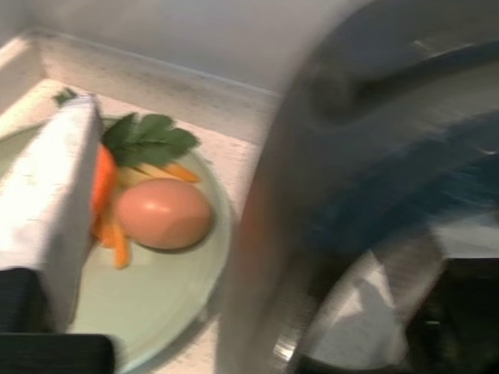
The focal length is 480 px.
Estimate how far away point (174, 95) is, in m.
0.389
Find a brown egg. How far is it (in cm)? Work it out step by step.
Location: (162, 209)
Endpoints: (114, 213), (210, 213)
Span in pixels = 210 - 114 = 96 px
True span ~ 6.1 cm
Distance = focal length * true span / span in pixels = 480 * 6.1 / 96 = 30.5 cm
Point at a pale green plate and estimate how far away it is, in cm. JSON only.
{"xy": [142, 301], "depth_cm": 28.6}
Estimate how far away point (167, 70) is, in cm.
38.7
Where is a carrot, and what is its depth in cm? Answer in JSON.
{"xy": [176, 166], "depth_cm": 34.6}
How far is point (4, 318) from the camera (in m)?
0.074
